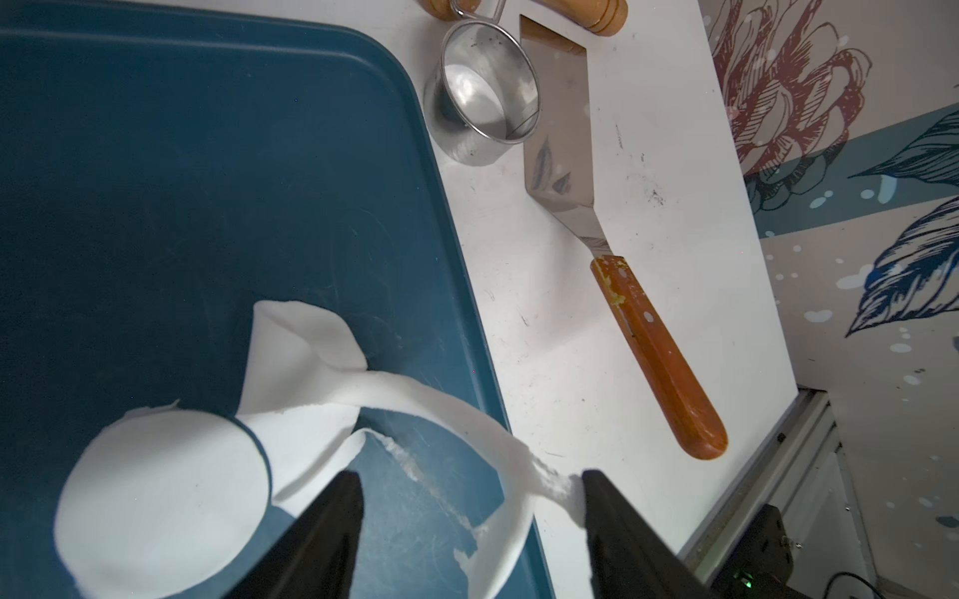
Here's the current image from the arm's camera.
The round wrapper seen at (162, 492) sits 127 mm from the gripper's fingertips.
